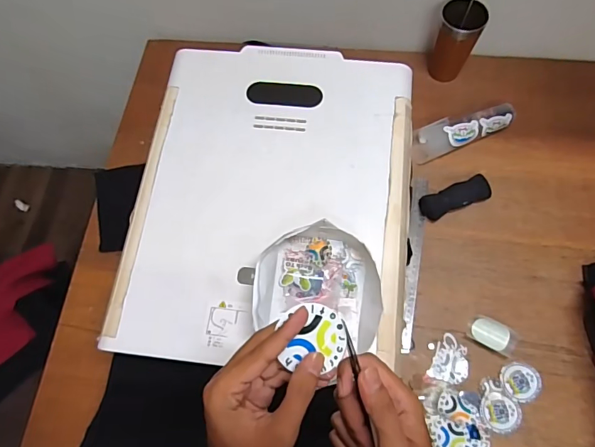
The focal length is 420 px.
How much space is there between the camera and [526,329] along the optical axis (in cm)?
69.7

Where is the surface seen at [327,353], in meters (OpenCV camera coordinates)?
(0.024, 0.104, 0.337)

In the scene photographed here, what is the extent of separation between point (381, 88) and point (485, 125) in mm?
250

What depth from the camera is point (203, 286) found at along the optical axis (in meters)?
0.581

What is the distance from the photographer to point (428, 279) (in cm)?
73.3

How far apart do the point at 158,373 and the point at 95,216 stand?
0.348 metres

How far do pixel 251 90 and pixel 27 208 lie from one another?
4.750 feet

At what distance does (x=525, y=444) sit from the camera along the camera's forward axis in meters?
0.645

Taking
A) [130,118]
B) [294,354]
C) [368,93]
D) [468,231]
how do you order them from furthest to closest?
[130,118] → [468,231] → [368,93] → [294,354]

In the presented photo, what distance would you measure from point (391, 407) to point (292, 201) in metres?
0.352

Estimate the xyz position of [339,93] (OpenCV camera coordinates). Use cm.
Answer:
(6.7, -20.9, 67.6)

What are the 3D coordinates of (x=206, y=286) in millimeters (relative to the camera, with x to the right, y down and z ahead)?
(-125, 87, 580)

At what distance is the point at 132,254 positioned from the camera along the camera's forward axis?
23.78 inches

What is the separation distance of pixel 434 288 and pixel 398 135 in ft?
0.892

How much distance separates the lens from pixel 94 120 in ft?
6.004

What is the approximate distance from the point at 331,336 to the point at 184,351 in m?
0.289

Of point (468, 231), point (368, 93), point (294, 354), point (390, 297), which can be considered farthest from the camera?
point (468, 231)

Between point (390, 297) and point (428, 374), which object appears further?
point (428, 374)

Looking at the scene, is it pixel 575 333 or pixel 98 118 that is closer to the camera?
pixel 575 333

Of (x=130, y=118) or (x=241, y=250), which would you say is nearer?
(x=241, y=250)

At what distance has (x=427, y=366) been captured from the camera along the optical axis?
0.687 meters

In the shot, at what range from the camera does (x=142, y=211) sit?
630 mm

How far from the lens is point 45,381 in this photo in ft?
2.276
